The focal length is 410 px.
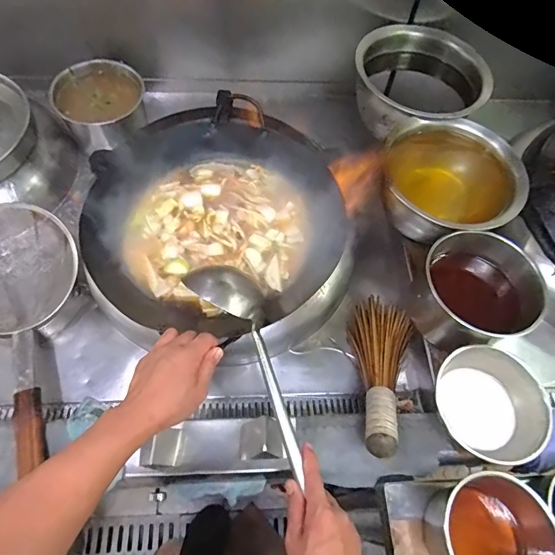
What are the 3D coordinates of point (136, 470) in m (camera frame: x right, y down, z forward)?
(-0.203, 0.277, 0.590)

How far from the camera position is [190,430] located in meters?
0.628

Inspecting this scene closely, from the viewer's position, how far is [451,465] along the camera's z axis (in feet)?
2.183

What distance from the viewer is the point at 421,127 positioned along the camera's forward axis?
0.767m

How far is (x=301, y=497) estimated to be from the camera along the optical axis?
509 mm

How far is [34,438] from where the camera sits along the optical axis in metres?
0.617

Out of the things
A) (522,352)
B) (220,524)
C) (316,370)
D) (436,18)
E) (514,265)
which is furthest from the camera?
(220,524)

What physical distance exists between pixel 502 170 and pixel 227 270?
1.693ft

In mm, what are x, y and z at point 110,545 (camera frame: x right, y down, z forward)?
(-497, 797, 1220)

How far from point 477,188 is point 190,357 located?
0.595m

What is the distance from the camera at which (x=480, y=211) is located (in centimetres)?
75.1

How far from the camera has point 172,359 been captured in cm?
48.8

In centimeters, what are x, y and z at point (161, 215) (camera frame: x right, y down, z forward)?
(-21.3, -11.5, 75.3)

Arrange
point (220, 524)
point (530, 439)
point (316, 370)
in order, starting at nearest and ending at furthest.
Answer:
point (530, 439)
point (316, 370)
point (220, 524)

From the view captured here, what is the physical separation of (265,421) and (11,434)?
38.1cm

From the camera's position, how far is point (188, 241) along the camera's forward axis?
2.403 ft

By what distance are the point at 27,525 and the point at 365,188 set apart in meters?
0.630

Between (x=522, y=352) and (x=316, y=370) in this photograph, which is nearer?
(x=316, y=370)

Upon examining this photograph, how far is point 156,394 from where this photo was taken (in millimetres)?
462

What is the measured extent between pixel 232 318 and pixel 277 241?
0.167 metres

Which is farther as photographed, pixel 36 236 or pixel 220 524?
pixel 220 524

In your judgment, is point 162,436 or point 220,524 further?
point 220,524

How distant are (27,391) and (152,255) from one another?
287 mm
